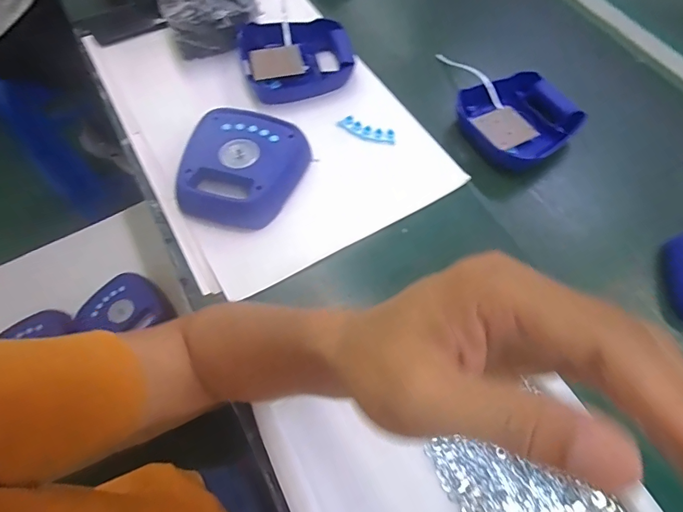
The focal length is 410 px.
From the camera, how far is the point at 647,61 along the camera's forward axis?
2.291ft

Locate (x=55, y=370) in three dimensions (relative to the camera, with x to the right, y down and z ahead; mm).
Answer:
(-185, 75, 290)

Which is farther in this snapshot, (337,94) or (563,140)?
(337,94)

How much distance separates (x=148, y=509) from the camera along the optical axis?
0.43 m

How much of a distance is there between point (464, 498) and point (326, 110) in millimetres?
562

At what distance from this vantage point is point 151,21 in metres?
0.74

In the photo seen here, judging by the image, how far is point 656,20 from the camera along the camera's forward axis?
35.78 inches

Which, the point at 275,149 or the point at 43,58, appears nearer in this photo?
the point at 275,149

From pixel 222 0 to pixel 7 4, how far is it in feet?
1.77

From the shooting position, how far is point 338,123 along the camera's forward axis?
65.1cm

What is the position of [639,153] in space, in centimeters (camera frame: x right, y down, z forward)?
(56.9, -19.6, 74.0)

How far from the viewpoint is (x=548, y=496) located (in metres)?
0.39

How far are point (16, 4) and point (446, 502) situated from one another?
3.994ft

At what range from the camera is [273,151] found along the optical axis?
1.919 feet

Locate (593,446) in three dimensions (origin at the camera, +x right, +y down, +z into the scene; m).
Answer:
(0.074, 0.056, 0.115)

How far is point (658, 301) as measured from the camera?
0.52m

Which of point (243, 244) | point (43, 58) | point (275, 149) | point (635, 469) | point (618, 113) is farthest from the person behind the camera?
point (43, 58)

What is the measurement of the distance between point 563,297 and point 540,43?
2.749ft

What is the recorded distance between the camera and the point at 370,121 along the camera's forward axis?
0.65 m

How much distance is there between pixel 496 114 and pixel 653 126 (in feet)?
1.10

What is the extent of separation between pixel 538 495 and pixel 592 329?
360 millimetres

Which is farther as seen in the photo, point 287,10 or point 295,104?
point 287,10

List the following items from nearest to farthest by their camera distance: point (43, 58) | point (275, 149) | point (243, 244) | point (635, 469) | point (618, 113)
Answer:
point (635, 469) → point (275, 149) → point (243, 244) → point (618, 113) → point (43, 58)
